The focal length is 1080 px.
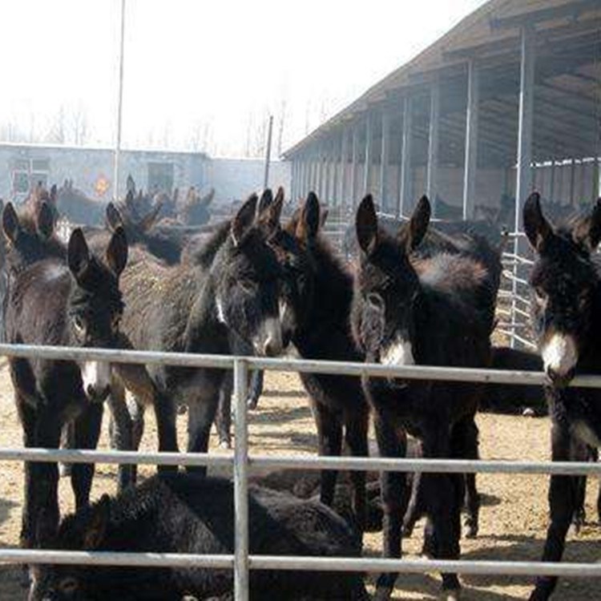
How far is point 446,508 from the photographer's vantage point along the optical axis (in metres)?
6.49

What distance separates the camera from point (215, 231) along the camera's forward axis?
7.84 m

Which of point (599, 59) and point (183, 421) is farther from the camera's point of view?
point (599, 59)

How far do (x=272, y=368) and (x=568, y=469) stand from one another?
4.54ft

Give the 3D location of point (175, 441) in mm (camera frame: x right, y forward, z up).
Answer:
(-907, 7836, -1017)

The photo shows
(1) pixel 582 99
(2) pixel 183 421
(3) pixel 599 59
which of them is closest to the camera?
(2) pixel 183 421

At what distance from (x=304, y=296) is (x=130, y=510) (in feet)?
7.75

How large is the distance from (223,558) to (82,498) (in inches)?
112

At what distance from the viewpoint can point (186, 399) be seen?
7.68 meters

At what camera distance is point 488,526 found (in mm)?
8352

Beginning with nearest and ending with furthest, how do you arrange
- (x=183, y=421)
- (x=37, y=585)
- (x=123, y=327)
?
(x=37, y=585)
(x=123, y=327)
(x=183, y=421)

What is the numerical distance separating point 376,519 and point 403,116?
69.2ft

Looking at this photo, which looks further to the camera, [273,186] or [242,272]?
[273,186]

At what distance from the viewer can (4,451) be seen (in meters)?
4.48

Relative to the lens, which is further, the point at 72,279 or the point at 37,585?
the point at 72,279

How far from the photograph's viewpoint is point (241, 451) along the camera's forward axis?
4.55 m

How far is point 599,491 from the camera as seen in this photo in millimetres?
8312

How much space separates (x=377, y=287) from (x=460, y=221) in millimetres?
15335

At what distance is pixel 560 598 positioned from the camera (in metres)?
6.71

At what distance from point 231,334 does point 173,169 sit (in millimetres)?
47933

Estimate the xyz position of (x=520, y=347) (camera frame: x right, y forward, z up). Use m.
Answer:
(3.27, 16.09, -0.70)

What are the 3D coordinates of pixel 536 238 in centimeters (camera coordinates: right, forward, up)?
(120, 553, 32)

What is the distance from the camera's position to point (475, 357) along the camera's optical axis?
7156mm
